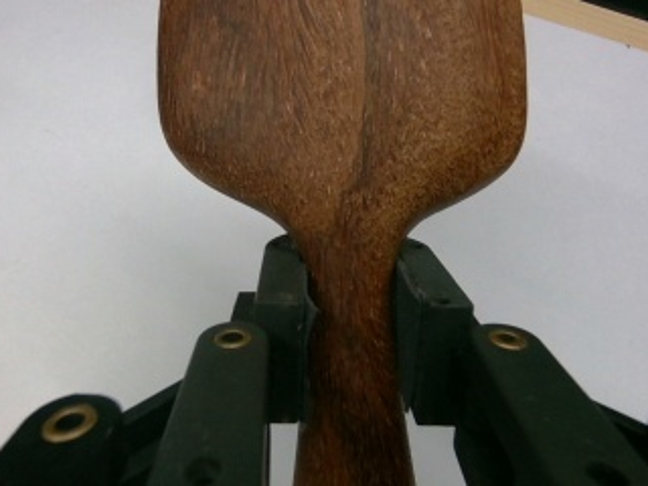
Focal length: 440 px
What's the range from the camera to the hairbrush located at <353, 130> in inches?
Somewhere near 2.9 inches.
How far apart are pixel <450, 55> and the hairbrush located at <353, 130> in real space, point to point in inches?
0.8 inches or so.
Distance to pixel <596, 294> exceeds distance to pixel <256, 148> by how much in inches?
Depth difference is 5.6 inches.
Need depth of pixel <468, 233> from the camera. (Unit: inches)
Somewhere near 9.1 inches.
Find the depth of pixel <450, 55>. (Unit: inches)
2.9 inches.
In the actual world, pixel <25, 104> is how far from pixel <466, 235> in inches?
Estimated: 11.2 inches.
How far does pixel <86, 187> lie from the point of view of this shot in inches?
I'd estimate 9.5 inches.
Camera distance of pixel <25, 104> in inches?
That's 10.9 inches.
